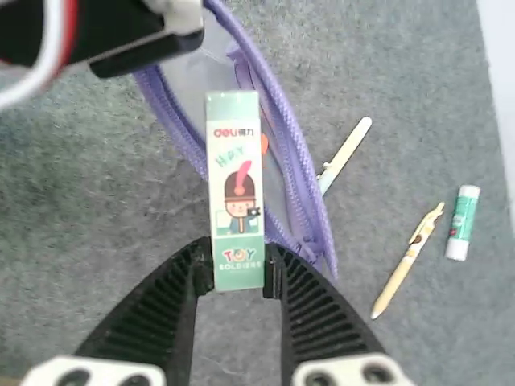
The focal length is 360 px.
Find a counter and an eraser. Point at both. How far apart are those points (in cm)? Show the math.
Counter: pixel (81, 201), depth: about 28.1 cm
Eraser: pixel (236, 201), depth: about 12.6 cm
Difference across the image: about 12.6 cm
Depth difference = 28.1 - 12.6 = 15.5 cm
Straight-line distance = sqrt(difference across the image^2 + depth difference^2) = sqrt(12.6^2 + 15.5^2) = 20.0 cm
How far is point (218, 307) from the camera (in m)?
0.318
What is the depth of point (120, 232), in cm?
29.1
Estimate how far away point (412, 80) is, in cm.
41.1
